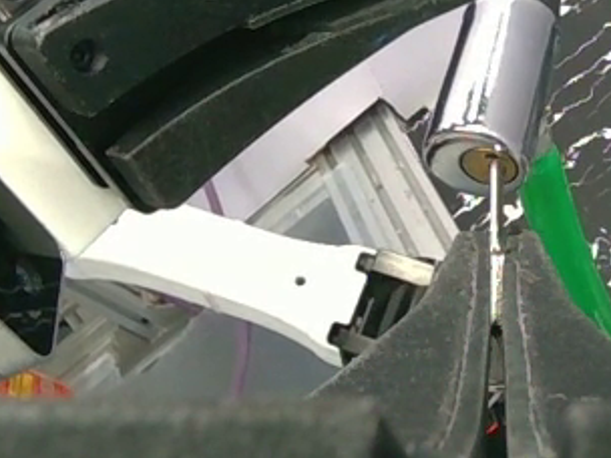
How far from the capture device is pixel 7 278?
8.44 inches

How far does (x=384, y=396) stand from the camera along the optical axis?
8.1cm

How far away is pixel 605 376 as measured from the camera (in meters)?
0.082

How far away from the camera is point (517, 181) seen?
157 mm

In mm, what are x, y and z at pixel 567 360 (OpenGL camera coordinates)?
(26, -14, -87)

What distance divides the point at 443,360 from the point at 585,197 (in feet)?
1.924

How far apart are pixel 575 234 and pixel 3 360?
132mm

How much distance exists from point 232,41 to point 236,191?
0.656 m

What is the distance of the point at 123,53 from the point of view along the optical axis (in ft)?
0.686

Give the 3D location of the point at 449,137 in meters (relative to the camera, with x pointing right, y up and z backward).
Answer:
(0.026, 0.017, -0.158)

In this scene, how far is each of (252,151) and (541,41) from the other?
0.694 metres

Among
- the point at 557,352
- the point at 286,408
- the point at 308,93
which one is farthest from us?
the point at 308,93

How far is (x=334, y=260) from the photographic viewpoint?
0.537m

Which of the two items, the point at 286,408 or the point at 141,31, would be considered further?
the point at 141,31

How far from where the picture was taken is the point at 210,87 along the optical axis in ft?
0.734

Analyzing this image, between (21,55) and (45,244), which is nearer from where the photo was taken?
(21,55)

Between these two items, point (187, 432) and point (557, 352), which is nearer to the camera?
point (187, 432)

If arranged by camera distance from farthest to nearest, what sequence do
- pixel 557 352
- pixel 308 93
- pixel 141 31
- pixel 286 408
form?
pixel 308 93 → pixel 141 31 → pixel 557 352 → pixel 286 408

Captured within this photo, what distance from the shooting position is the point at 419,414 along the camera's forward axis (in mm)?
76

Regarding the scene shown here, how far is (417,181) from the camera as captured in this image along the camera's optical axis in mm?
770

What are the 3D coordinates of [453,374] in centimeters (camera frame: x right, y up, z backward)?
(1.4, -1.4, -8.5)

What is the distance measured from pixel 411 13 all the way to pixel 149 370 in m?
0.710

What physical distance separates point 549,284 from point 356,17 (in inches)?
4.79
